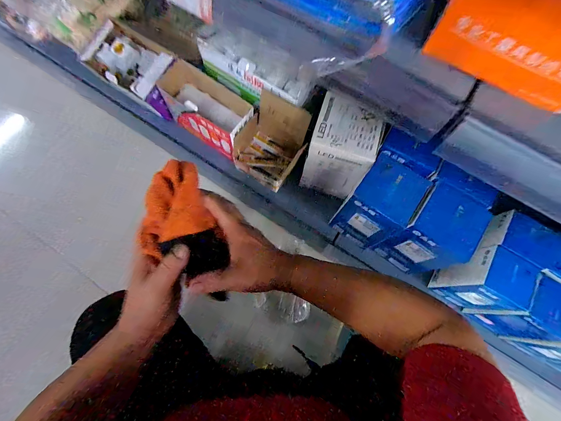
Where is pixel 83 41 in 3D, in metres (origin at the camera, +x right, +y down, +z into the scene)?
(-0.521, -0.446, 0.708)

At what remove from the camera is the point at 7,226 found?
426 mm

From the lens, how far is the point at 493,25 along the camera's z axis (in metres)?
0.21

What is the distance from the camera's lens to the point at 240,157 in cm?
65.3

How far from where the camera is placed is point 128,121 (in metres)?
0.76

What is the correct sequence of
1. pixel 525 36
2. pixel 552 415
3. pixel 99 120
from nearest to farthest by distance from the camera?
pixel 525 36 < pixel 99 120 < pixel 552 415

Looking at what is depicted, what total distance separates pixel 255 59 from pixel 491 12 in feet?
1.43

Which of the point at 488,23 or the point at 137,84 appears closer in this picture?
the point at 488,23

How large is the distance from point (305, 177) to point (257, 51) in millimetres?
273

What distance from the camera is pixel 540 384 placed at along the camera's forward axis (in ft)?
2.53

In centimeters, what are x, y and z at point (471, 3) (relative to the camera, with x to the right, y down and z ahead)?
(15.0, -16.2, 21.0)

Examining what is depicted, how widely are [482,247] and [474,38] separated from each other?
0.46m

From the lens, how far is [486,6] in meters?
0.21

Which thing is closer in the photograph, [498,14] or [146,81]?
[498,14]

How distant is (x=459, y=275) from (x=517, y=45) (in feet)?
1.62

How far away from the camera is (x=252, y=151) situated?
2.150 feet

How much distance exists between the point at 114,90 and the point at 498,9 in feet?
2.55

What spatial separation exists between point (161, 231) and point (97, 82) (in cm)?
61.0

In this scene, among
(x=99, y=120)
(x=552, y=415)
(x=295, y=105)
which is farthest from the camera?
(x=552, y=415)

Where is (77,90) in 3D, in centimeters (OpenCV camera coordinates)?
(-45.3, -26.7, 59.7)

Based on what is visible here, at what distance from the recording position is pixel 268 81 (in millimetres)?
563

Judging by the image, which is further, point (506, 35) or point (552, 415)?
point (552, 415)

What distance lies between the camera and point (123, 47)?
682 mm
